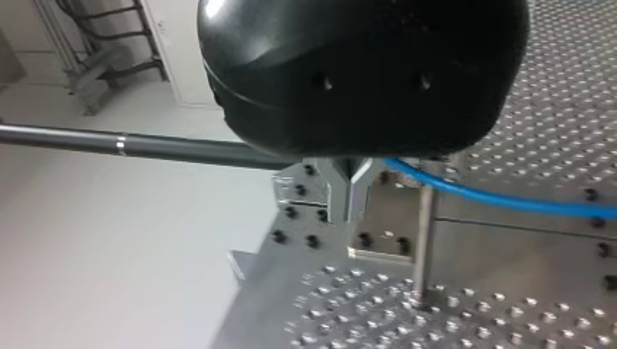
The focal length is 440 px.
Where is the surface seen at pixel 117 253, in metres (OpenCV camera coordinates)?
(-0.599, 0.214, 1.365)

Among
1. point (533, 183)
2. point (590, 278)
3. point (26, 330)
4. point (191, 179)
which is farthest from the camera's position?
point (191, 179)

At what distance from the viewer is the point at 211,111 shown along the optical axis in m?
1.927

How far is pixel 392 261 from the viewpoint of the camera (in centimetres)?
33.8

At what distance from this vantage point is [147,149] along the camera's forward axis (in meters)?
0.556

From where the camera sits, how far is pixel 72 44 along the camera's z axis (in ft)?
6.469

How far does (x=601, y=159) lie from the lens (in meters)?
0.403

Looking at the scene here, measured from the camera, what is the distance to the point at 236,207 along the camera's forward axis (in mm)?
1469

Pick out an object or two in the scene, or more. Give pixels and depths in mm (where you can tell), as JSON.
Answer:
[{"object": "post", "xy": [422, 240], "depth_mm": 271}, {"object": "cable", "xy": [510, 201]}]

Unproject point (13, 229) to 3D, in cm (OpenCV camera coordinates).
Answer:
(-101.2, 15.2, 150.4)

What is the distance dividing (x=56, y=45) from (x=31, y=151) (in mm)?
458

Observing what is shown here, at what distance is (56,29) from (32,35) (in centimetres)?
61.2

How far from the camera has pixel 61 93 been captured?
2.253 metres

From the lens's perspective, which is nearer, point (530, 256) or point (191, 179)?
point (530, 256)

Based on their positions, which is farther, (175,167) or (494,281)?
(175,167)

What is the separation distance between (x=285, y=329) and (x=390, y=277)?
0.085m

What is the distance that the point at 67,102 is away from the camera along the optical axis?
85.42 inches

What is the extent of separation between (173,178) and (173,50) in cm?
55.3
